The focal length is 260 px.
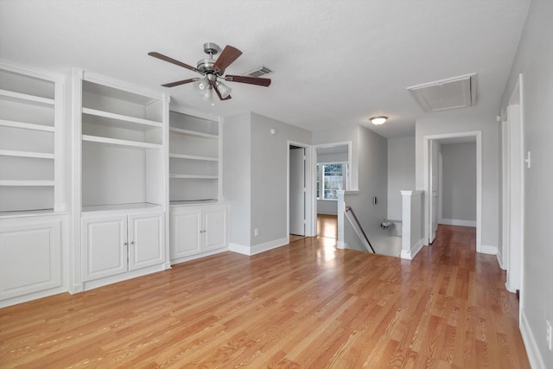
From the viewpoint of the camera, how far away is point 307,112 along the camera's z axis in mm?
4500

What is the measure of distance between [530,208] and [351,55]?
1.88 meters

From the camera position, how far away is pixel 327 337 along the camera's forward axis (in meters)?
2.06

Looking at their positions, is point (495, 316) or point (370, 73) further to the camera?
point (370, 73)

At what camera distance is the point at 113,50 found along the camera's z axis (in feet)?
8.11

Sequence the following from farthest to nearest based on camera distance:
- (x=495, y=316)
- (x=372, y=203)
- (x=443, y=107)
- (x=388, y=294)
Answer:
(x=372, y=203), (x=443, y=107), (x=388, y=294), (x=495, y=316)

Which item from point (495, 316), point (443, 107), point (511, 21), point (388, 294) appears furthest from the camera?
point (443, 107)

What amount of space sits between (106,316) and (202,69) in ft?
7.88

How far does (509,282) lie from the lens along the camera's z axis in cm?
292

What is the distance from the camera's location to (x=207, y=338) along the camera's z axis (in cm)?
205

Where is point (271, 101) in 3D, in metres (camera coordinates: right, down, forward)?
(-0.07, -1.23, 3.91)

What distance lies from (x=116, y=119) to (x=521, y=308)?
15.0ft

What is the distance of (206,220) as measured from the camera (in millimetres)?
4375

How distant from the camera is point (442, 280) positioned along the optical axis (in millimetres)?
3248

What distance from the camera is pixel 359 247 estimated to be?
5457 mm

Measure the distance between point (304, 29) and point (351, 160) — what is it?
3802 mm

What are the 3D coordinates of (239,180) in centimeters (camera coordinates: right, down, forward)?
(-64, -8, 460)

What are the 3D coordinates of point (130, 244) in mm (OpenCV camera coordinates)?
(-1839, 753, 3322)

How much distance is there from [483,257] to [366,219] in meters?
2.24

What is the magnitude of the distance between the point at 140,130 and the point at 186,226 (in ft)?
5.32

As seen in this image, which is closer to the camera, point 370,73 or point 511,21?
point 511,21

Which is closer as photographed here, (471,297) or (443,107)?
(471,297)

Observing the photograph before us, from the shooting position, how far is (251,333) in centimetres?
212
